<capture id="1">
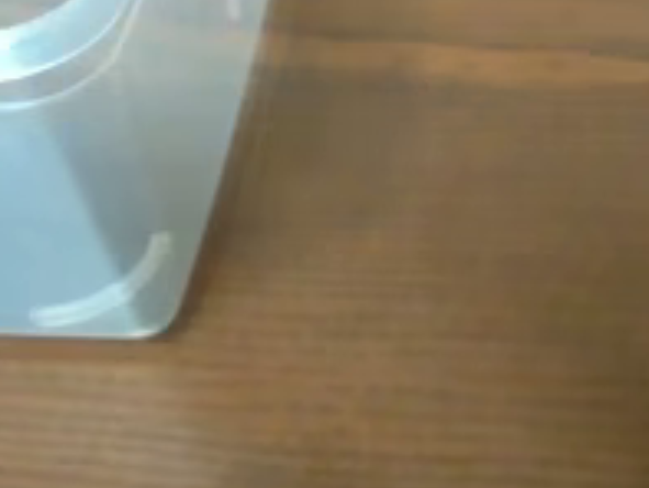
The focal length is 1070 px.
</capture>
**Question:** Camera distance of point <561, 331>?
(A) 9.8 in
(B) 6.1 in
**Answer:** (A) 9.8 in

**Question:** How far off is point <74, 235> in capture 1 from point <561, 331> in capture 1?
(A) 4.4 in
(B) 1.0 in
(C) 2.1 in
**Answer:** (A) 4.4 in

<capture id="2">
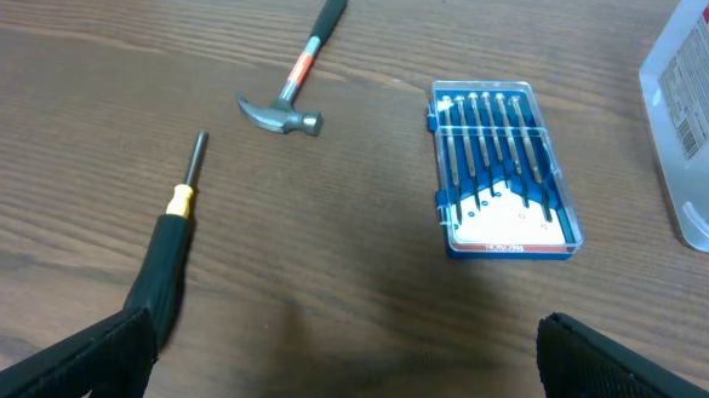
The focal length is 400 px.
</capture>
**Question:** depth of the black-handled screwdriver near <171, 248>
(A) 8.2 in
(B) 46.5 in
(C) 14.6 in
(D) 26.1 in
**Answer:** (A) 8.2 in

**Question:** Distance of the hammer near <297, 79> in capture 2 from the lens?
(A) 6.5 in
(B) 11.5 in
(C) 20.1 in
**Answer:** (B) 11.5 in

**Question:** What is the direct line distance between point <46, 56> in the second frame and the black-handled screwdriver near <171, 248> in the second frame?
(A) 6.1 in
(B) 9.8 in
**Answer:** (B) 9.8 in

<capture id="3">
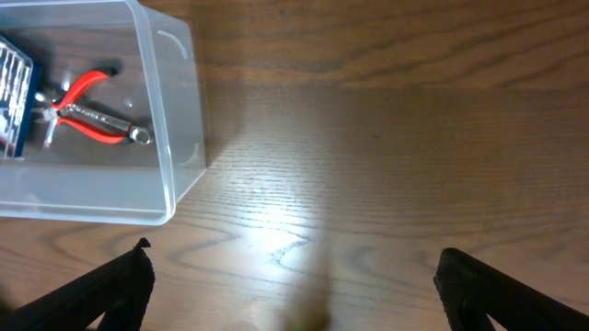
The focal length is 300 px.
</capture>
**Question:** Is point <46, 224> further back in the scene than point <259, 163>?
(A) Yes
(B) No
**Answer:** (A) Yes

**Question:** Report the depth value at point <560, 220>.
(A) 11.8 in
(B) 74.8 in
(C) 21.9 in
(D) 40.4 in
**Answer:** (A) 11.8 in

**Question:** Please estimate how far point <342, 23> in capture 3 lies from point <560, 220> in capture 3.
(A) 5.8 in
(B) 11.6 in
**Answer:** (B) 11.6 in

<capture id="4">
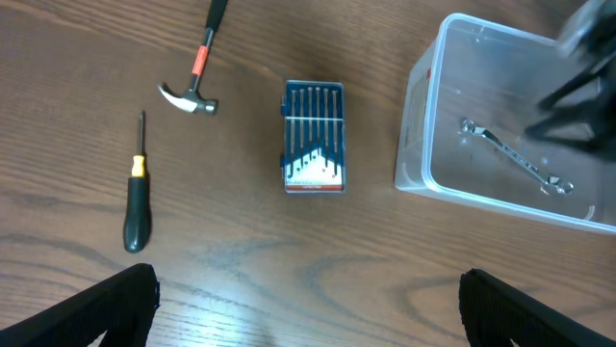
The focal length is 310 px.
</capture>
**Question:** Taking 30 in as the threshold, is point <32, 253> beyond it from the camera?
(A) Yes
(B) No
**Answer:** (B) No

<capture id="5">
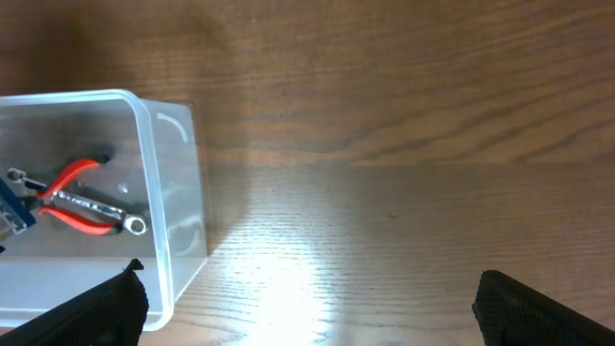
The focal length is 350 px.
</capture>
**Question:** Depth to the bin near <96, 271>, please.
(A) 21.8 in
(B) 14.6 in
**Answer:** (B) 14.6 in

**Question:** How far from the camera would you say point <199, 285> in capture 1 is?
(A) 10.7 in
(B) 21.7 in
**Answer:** (A) 10.7 in

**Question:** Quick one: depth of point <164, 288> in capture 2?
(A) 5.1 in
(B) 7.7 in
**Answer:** (B) 7.7 in

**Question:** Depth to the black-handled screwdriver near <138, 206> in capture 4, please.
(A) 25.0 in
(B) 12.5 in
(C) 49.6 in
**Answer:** (B) 12.5 in

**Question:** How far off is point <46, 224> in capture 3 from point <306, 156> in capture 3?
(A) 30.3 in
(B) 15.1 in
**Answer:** (B) 15.1 in

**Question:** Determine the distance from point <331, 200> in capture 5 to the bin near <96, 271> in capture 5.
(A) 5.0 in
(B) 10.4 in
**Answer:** (B) 10.4 in

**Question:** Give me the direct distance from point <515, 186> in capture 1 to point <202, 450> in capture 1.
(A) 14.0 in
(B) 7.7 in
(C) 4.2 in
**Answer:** (C) 4.2 in

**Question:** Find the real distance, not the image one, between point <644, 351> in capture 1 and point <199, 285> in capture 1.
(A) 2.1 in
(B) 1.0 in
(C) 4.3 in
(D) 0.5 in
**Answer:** (C) 4.3 in

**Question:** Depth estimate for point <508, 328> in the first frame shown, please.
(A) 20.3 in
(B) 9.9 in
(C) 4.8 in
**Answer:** (B) 9.9 in

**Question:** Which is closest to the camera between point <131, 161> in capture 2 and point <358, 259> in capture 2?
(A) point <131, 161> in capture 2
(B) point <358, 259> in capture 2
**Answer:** (B) point <358, 259> in capture 2

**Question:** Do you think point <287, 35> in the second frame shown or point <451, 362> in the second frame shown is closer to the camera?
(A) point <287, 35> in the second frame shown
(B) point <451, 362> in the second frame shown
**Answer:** (B) point <451, 362> in the second frame shown

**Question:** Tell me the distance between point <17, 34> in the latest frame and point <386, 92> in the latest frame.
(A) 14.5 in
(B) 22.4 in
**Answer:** (A) 14.5 in

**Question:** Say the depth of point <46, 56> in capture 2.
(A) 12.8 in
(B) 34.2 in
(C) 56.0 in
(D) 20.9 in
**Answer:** (A) 12.8 in

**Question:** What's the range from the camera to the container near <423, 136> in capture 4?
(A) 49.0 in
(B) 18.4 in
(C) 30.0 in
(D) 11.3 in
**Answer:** (D) 11.3 in

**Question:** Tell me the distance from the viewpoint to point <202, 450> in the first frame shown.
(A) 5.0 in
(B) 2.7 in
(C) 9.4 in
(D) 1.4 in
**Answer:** (C) 9.4 in

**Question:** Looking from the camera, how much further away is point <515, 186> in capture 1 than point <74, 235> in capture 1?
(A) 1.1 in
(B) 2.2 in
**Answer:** (B) 2.2 in

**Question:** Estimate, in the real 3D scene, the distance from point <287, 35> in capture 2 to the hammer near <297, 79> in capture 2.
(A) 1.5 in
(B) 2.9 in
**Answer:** (B) 2.9 in

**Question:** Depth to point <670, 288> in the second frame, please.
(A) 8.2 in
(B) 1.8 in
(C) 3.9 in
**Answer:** (A) 8.2 in

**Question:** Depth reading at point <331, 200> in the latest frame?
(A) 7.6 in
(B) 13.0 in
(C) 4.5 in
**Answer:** (B) 13.0 in

